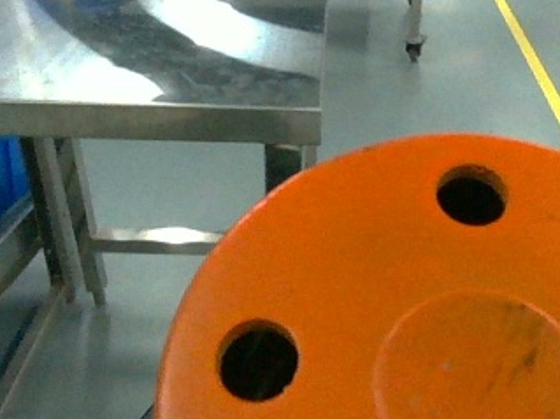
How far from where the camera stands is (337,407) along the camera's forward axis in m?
0.071

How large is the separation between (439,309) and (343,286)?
0.035 ft

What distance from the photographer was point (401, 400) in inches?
2.77

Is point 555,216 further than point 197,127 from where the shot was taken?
No

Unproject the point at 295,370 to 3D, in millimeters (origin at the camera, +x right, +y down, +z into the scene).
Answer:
(2, 17, 75)

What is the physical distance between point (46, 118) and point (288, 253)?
0.648 m

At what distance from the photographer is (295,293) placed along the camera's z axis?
0.251 feet

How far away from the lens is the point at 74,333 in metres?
1.552

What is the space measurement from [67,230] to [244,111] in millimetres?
920

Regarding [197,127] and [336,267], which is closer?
[336,267]

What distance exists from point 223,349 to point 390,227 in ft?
0.075

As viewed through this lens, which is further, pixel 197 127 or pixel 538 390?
pixel 197 127

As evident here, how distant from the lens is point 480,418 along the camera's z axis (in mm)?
69

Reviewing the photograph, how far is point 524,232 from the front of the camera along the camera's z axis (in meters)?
0.078

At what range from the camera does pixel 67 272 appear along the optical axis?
60.99 inches

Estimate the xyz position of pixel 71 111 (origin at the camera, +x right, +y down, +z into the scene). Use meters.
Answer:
(-0.197, -0.093, 0.676)

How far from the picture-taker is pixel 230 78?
71.8 centimetres

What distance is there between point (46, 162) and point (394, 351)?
138.1 cm

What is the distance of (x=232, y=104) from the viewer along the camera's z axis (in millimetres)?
668

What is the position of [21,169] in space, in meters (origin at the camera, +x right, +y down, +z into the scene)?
(-0.554, -0.088, 1.551)

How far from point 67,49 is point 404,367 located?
2.568ft
